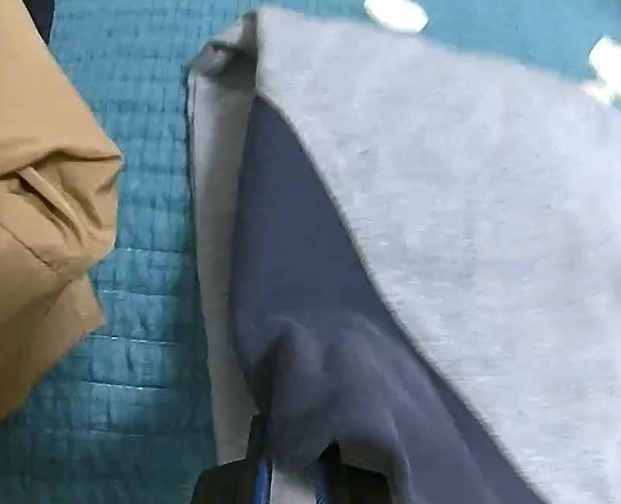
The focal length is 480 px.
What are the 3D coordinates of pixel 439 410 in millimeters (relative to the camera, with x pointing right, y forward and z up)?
(42, 144, -50)

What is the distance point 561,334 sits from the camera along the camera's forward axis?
0.169 meters

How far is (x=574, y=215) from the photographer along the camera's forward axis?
188 millimetres

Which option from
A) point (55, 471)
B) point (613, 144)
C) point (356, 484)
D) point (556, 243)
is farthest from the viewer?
point (613, 144)

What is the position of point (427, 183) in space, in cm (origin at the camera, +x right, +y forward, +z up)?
(4.3, 17.1, 2.6)

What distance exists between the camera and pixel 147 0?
0.773 feet

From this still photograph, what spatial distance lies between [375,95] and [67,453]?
176 mm

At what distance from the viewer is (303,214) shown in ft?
0.508

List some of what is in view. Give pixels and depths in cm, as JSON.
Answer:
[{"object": "teal quilt", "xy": [136, 48], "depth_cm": 22.0}]

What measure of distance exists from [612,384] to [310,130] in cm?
16.2

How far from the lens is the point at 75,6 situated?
22.5 centimetres

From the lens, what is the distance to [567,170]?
0.194 metres

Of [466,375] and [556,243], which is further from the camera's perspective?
[556,243]

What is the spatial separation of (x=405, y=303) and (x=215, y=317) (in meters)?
0.069

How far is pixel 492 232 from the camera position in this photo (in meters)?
0.172

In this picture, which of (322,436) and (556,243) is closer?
(322,436)

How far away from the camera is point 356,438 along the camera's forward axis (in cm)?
10.3

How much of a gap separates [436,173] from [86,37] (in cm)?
19.1
